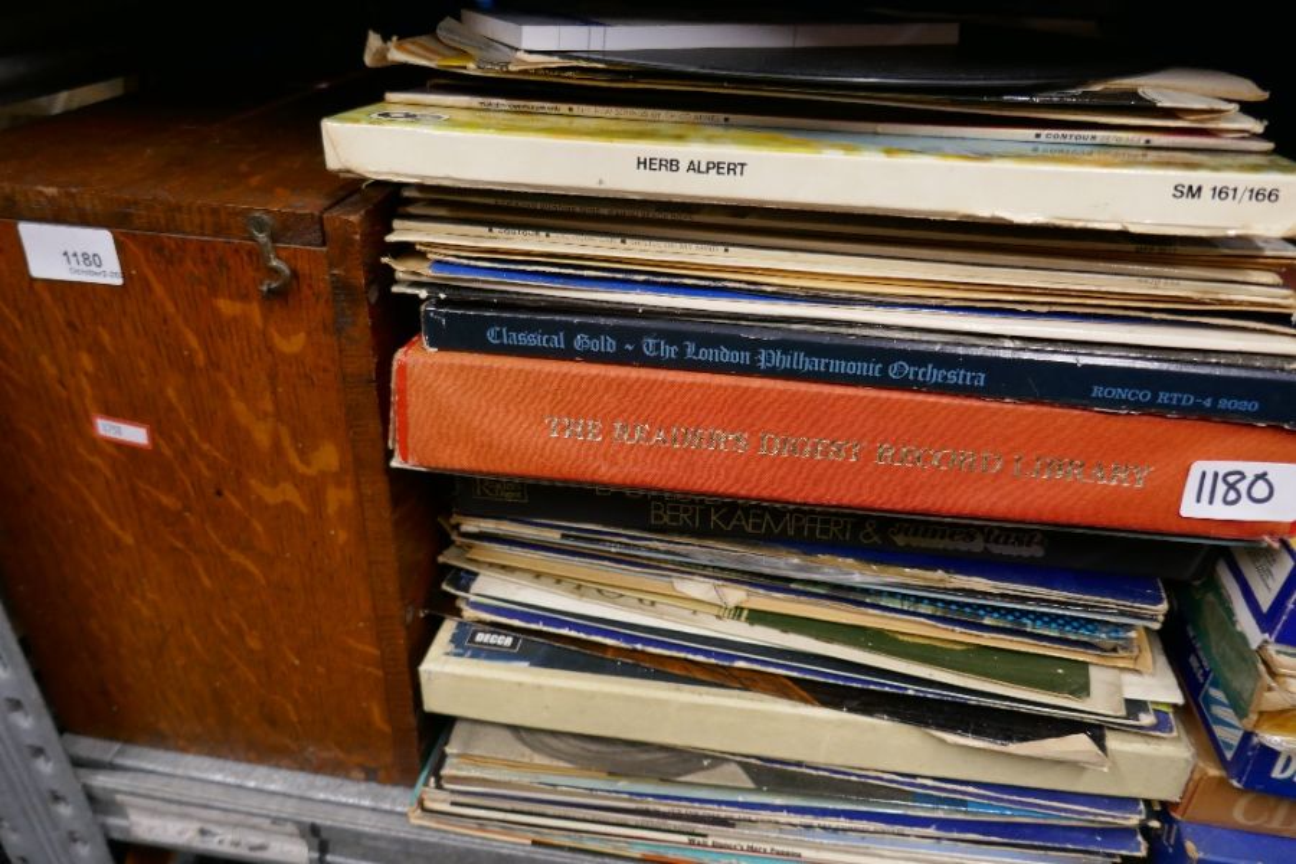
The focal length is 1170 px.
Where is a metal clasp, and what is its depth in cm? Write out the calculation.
Pixel: (270, 255)
Edges: (258, 213), (280, 293)
Apparent size = sqrt((280 - 258)^2 + (293 - 213)^2) = 83 px
True size: about 3.1 cm
Distance = focal length * true size / apparent size = 1170 * 3.1 / 83 = 43.7 cm
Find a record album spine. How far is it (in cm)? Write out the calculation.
Pixel: (830, 527)
Edges: (455, 493), (1204, 562)
Apparent size = sqrt((1204 - 455)^2 + (562 - 493)^2) = 752 px
True size: about 32.0 cm
Distance = focal length * true size / apparent size = 1170 * 32.0 / 752 = 49.8 cm
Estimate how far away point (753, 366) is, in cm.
43.4
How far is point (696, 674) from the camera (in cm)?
52.5
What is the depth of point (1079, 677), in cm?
49.3
